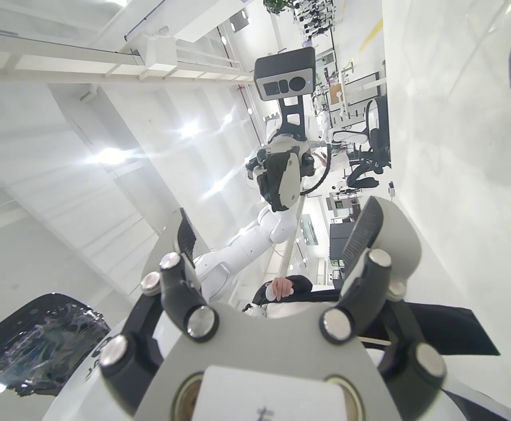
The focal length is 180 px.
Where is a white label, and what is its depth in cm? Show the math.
Pixel: (231, 394)
Edges: (199, 393), (343, 393)
Size in pixels = 343 - 199 = 144 px
True size: about 3.7 cm
Depth = focal length * true size / size in pixels = 180 * 3.7 / 144 = 4.6 cm
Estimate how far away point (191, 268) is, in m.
0.08
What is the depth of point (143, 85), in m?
4.43
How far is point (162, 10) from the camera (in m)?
4.04
